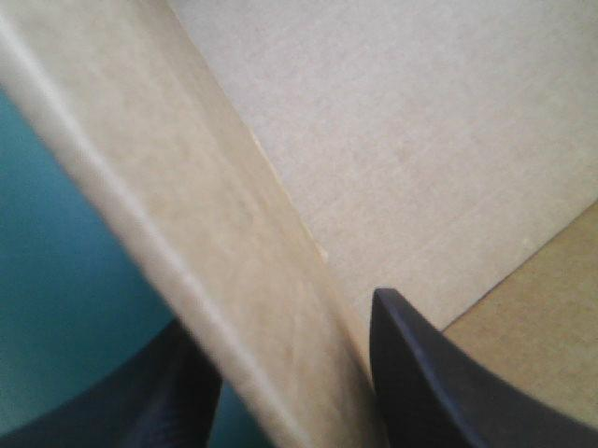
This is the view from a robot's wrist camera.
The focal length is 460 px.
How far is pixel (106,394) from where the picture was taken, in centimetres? 7.2 cm
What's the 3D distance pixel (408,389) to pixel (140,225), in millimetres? 59 mm
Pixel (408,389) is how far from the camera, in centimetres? 8.8 cm
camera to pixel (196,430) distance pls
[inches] 3.7 in
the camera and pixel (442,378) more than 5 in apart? no
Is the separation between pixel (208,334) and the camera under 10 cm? yes
